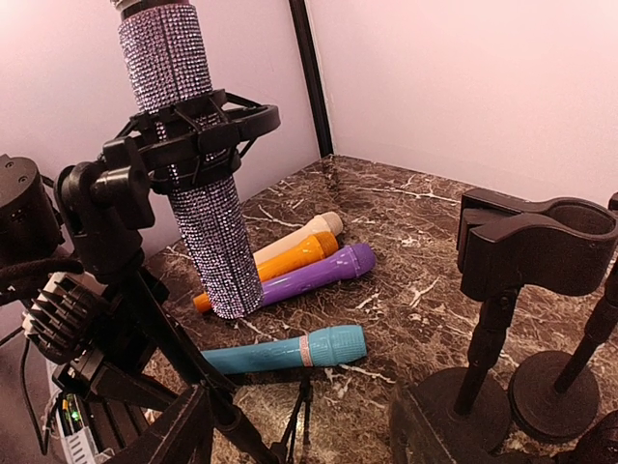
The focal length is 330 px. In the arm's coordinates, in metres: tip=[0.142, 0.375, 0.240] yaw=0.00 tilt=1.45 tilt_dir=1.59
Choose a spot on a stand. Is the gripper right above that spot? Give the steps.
Stand: at (164, 145)
Spot straight below the gripper: below the image
Error right in the image ≈ -0.043 m
Error up in the image ≈ 0.069 m
Image right, in the arm's axes = (cos(yaw), sin(yaw)) = (cos(0.00), sin(0.00)) = (1.000, 0.000)
Image up, in the arm's axes = (-sin(yaw), cos(yaw)) = (0.000, 1.000)
Move = error right · image right + error up · image up = -0.043 · (1.000, 0.000) + 0.069 · (0.000, 1.000) = (-0.043, 0.069) m
New position = tip + move = (0.142, 0.375) + (-0.043, 0.069) = (0.099, 0.444) m
Length of the move = √((-0.043)² + 0.069²) = 0.081 m
Lined up (within 0.02 m)? 0.081 ≥ 0.02, so no
